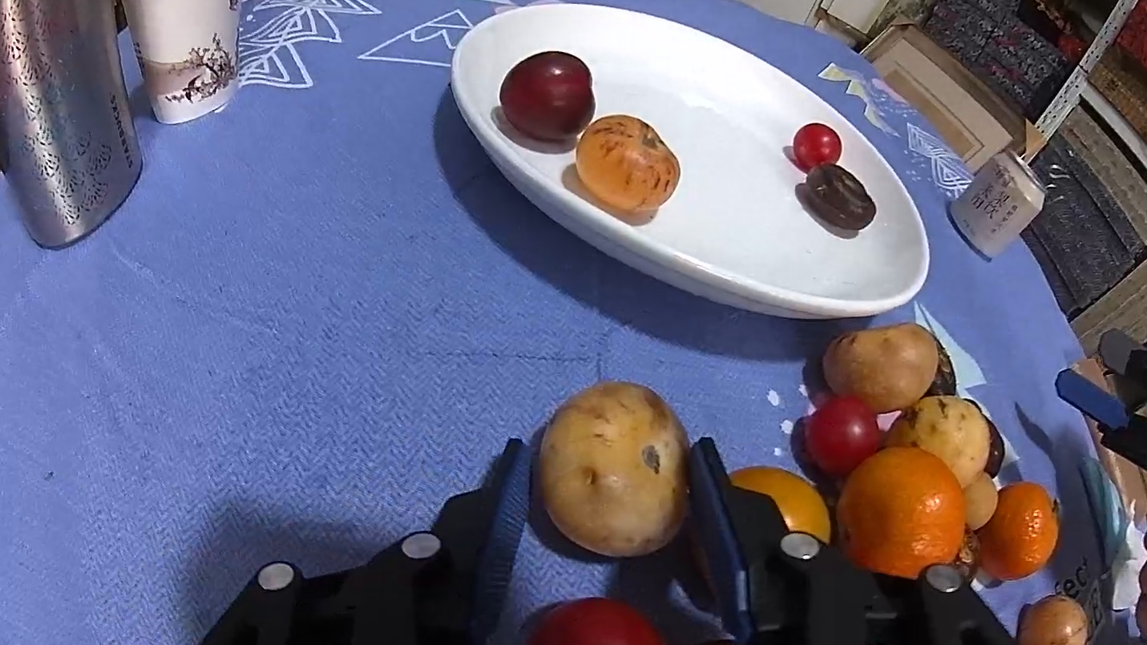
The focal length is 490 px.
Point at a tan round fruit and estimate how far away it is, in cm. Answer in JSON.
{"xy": [613, 449], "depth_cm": 10.7}
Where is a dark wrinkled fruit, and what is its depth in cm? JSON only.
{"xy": [836, 193], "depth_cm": 22.7}
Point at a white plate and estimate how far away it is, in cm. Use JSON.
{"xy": [733, 236], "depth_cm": 21.0}
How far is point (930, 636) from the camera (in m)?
0.051
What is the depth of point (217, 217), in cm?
14.1
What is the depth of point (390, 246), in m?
0.159
